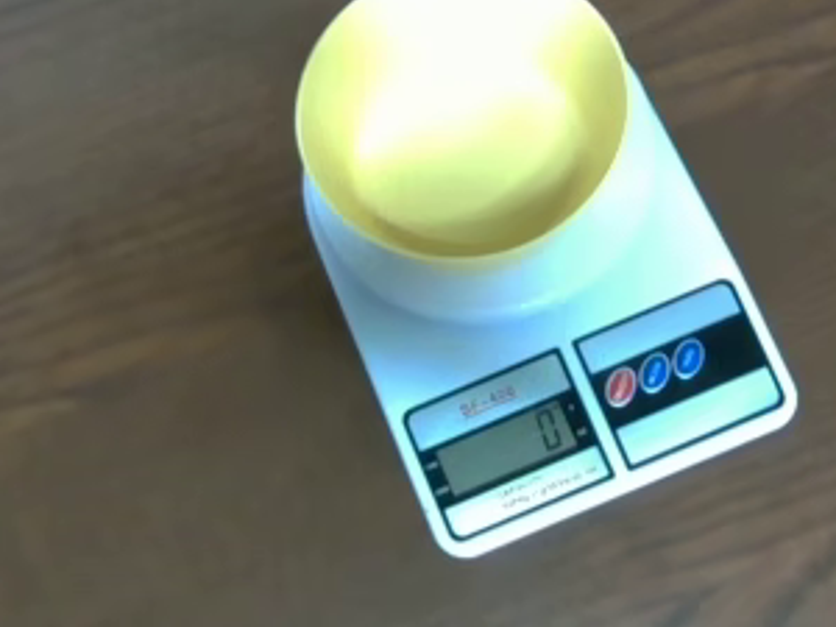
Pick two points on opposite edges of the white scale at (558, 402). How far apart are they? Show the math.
Actual span ≈ 15.0 cm
Edges: (371, 376), (721, 237)
Span in pixels = √((721 - 371)² + (376 - 237)²) = 377 px
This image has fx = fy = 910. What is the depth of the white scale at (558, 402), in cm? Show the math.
Depth = focal length · actual span / span in pixels = 910 · 15.0 / 377 = 36.2 cm
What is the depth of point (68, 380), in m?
0.40
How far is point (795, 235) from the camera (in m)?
0.38
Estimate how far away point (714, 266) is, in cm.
36.0
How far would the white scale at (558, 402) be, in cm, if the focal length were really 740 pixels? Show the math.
Depth = focal length · actual span / span in pixels = 740 · 15.0 / 377 = 29.4 cm
